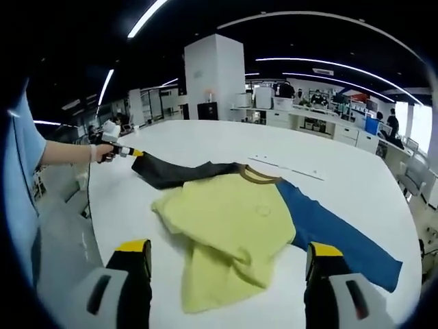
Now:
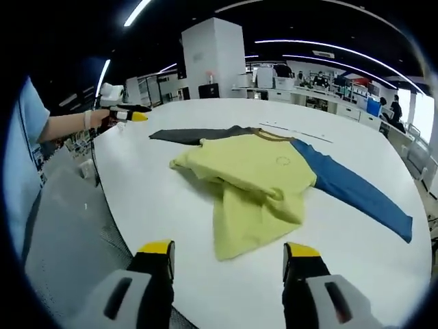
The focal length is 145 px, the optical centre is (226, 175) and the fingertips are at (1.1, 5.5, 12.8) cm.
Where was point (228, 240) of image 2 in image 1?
[193, 298]
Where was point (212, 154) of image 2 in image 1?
[189, 205]
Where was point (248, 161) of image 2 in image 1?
[226, 211]
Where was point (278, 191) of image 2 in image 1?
[247, 254]
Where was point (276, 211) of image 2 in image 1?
[242, 274]
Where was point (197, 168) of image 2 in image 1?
[170, 225]
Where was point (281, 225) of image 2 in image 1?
[246, 288]
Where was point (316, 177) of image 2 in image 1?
[295, 232]
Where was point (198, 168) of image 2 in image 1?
[171, 226]
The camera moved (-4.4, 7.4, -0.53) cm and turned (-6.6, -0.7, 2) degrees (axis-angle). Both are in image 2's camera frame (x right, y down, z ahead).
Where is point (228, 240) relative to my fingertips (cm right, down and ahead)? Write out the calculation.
Same point in image 1: (193, 298)
Lens distortion: too large to triangulate
Estimated depth: about 17.7 cm
Right of the camera: about 0.3 cm
Down from the camera: about 8.6 cm
From the fingertips = (right, down, depth) - fingertips = (0.3, 8.6, 17.7) - (1.1, 5.5, 12.8) = (-0.8, 3.1, 4.9) cm
Between the fingers? no
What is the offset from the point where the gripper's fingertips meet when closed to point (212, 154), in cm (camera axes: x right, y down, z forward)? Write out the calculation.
Same point in image 1: (189, 205)
Lens distortion: small
With the camera's turn undone = (189, 205) rotated by (6.6, 0.7, -2) degrees = (192, 189)
Disparity in y = 189 - 154 = 35 px
Pixels from centre = 189 - 175 = 14 px
Depth = (focal length * move down - pixels from centre * move ahead) / disparity = (145 * 7.4 - 14 * (-0.53)) / 35 = (1073 - (-7.42)) / 35 = 1080.42 / 35 = 30.9 cm
Right of the camera = (x - centre x) * depth / focal length = (212 - 226) * 30.9 / 145 = -3.0 cm
Down from the camera = (y - centre y) * depth / focal length = (154 - 175) * 30.9 / 145 = -4.5 cm
From the fingertips = (right, down, depth) - fingertips = (-3.0, -4.5, 30.9) - (1.1, 5.5, 12.8) = (-4.1, -10.0, 18.1) cm
Between the fingers? no
